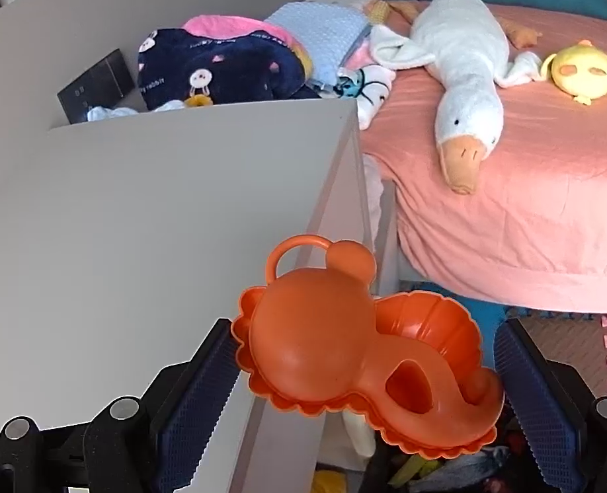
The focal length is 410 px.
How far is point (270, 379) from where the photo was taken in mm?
103

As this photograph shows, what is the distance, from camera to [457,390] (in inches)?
3.73

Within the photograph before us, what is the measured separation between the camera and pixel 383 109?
0.877 m

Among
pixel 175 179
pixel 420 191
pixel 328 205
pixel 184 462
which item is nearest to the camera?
pixel 184 462

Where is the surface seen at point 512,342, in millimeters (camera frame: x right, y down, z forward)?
(54, 26, 96)

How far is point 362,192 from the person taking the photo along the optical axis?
0.452 metres

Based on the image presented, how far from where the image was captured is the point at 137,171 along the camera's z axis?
37.6cm

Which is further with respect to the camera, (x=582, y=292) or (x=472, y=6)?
(x=472, y=6)

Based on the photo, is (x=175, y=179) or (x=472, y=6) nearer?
(x=175, y=179)

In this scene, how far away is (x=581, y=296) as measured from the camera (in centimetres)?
84.2

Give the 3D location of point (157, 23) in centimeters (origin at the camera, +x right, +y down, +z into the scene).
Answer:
(-33.1, -46.4, 74.0)

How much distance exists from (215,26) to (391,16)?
101.4 cm

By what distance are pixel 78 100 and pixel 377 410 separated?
2.305ft

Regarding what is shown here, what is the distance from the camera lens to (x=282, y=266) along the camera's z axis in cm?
25.8

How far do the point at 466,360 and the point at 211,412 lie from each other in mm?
70

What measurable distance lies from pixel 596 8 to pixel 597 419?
2042 mm

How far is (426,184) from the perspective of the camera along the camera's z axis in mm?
760

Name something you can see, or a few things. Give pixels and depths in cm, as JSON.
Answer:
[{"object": "orange plastic duck-shaped toy", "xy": [328, 346], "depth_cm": 10.0}, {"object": "goose plush", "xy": [467, 74], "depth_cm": 78.0}, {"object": "pink sheet", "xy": [598, 180], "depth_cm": 65.6}, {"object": "white cabinet", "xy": [102, 240], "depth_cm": 31.4}, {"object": "yellow plush", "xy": [582, 72], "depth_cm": 78.2}]
